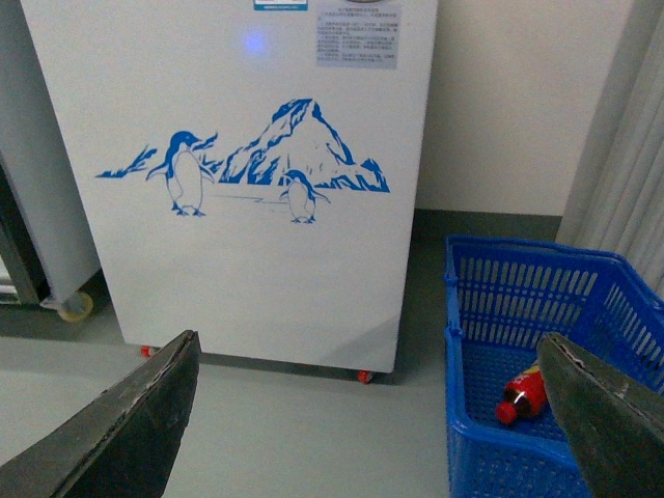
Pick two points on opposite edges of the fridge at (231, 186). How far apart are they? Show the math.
Physical size ≈ 52.7 cm
Endpoints: (78, 186), (415, 186)
Size in pixels = 415 − 78 = 337 px
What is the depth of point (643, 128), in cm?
80.3
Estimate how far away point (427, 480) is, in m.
0.651
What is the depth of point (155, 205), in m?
0.649
